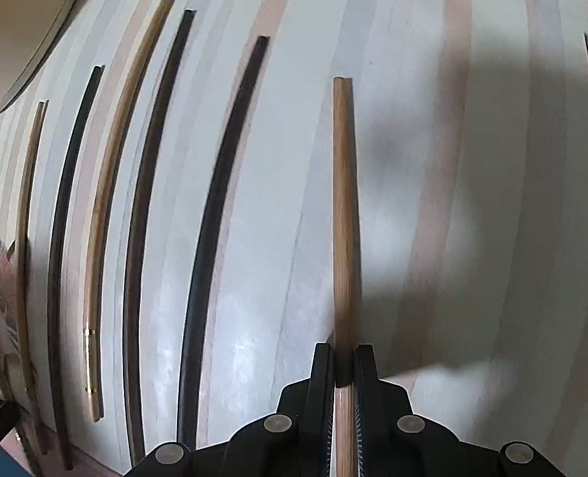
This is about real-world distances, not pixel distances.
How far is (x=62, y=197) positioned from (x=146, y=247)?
3.14 inches

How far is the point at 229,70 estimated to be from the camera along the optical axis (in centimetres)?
15.9

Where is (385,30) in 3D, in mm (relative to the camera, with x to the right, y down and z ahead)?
(39, -100, 142)

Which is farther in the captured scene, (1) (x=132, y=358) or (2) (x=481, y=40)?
(1) (x=132, y=358)

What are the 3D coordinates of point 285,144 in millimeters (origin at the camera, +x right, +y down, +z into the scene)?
(-4, -41, 150)

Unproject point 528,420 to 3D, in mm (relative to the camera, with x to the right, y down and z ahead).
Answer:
(105, 83, 117)

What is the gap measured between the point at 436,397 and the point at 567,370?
0.213 feet

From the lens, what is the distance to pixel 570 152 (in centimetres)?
11.8

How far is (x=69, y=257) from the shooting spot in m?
0.180

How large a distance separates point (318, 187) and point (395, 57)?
0.071m

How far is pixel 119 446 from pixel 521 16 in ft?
1.094

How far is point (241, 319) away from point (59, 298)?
0.129 m

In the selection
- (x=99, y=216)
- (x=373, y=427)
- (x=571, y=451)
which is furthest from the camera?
(x=99, y=216)

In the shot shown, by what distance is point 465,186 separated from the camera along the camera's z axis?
13.1cm

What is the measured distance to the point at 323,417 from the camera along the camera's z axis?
8.0 centimetres

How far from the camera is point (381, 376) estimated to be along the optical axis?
0.135 meters

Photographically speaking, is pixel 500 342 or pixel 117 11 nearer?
pixel 500 342

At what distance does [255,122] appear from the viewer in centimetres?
15.4

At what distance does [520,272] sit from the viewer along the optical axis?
12.3cm

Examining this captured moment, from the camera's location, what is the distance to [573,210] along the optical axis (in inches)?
4.62

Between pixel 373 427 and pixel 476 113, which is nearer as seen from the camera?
pixel 373 427

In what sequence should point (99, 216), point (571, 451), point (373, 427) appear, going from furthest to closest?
point (99, 216) > point (571, 451) > point (373, 427)

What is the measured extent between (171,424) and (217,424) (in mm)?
30
